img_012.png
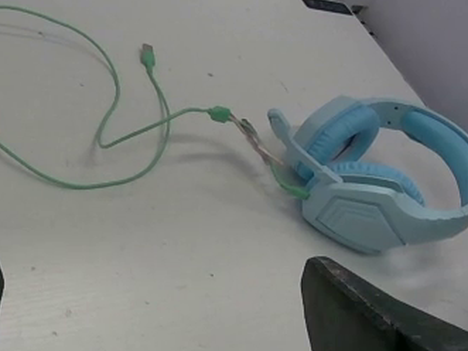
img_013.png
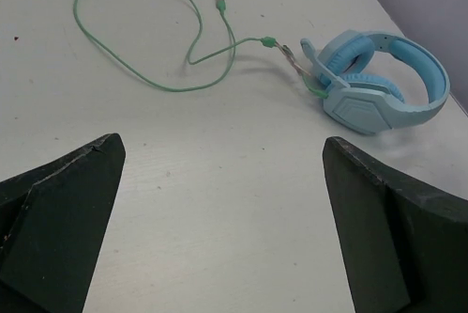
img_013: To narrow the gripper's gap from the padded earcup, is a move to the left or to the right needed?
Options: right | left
right
